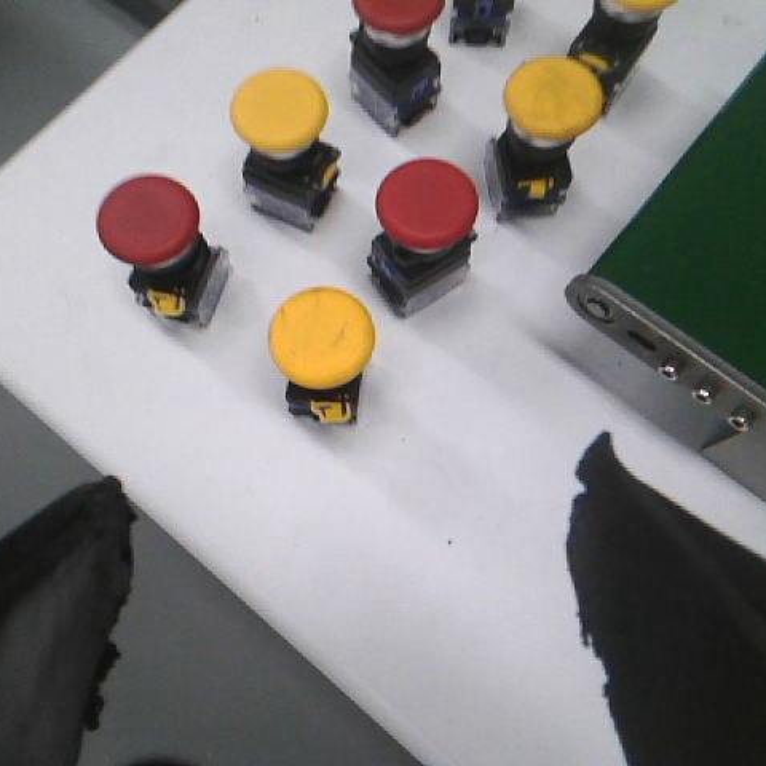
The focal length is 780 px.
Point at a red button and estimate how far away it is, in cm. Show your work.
Location: (149, 216)
Edges: (98, 221), (198, 221)
Apparent span = 198 - 98 = 100 px
Actual span ≈ 3.7 cm
Depth = focal length × actual span / apparent span = 780 × 3.7 / 100 = 28.9 cm
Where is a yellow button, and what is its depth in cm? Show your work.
Location: (323, 327)
Edges: (268, 338), (374, 338)
Apparent span = 374 - 268 = 106 px
Actual span ≈ 3.7 cm
Depth = focal length × actual span / apparent span = 780 × 3.7 / 106 = 27.2 cm
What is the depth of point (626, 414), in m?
0.337
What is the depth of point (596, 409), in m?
0.339
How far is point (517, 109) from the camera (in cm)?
30.2
